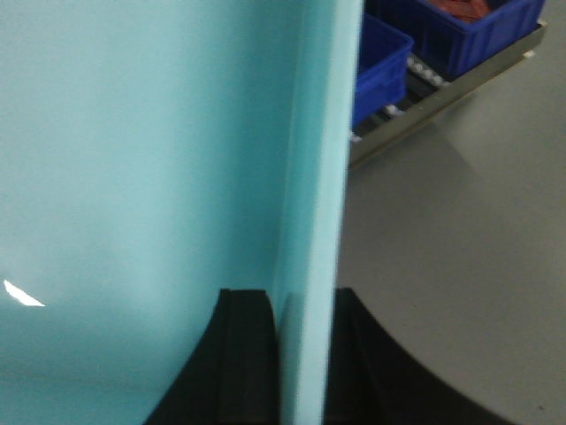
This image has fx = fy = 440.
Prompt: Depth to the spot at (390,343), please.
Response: about 0.086 m

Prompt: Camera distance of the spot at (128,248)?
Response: about 0.158 m

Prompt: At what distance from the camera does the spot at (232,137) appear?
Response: about 0.159 m

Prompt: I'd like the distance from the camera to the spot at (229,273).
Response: about 0.158 m

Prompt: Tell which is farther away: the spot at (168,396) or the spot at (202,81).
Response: the spot at (202,81)

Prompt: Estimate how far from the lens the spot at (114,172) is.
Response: about 0.158 m

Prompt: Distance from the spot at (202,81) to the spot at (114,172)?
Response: about 0.046 m

